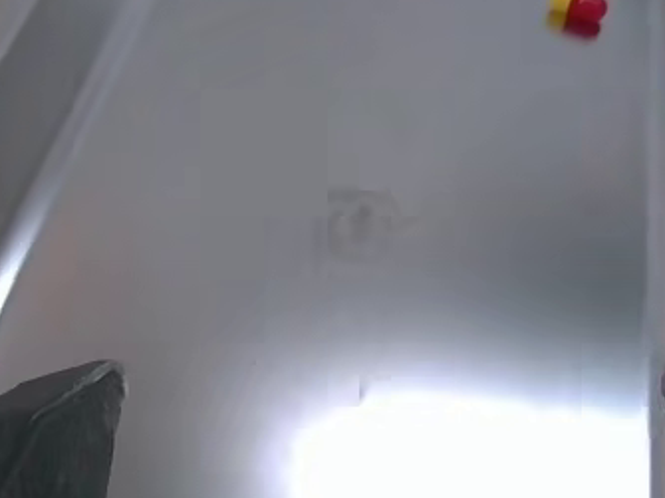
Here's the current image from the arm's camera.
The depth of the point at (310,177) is 215 millimeters.
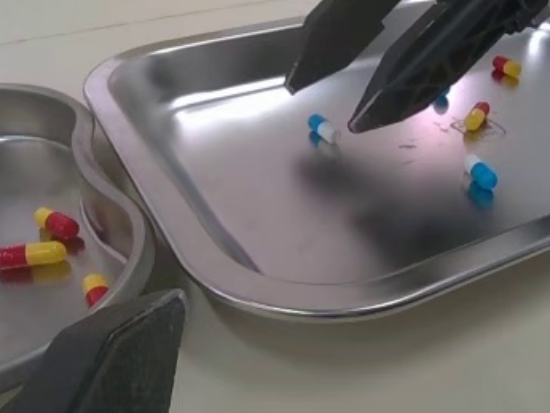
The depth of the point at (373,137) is 276 millimeters.
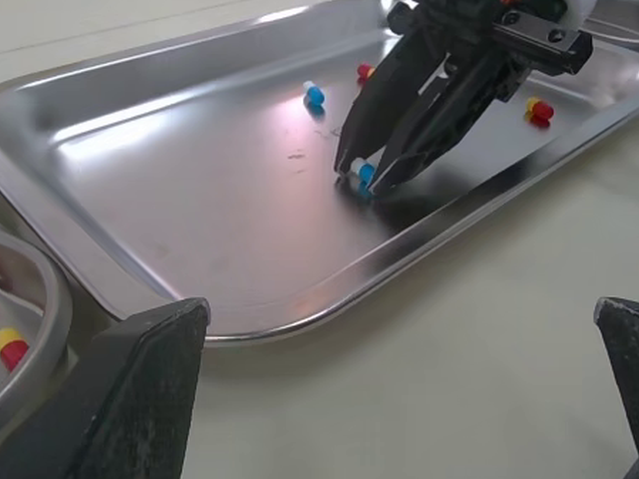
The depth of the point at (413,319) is 177 millimeters.
